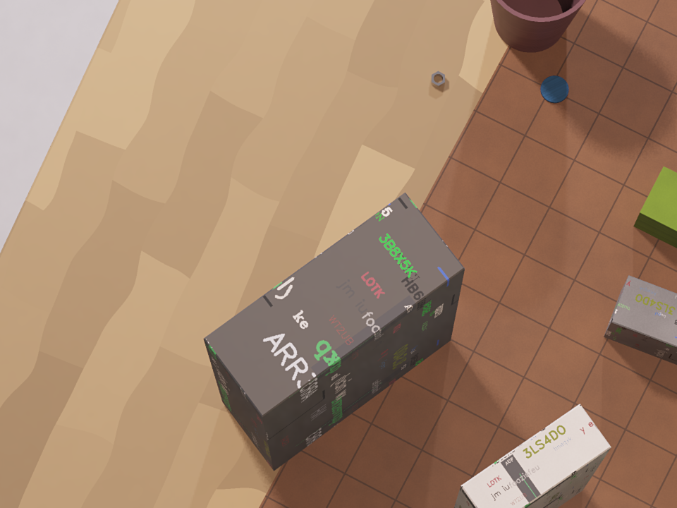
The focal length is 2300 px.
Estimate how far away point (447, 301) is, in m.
1.44
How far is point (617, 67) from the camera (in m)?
1.63
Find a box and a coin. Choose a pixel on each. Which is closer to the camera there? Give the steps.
Box: pixel (337, 331), depth: about 137.5 cm
Coin: pixel (554, 89), depth: about 162.8 cm
Compare the depths: 137.5 < 162.8
Closer: box
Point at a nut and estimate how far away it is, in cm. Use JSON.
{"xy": [441, 76], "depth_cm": 163.2}
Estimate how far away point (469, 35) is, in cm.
164.3
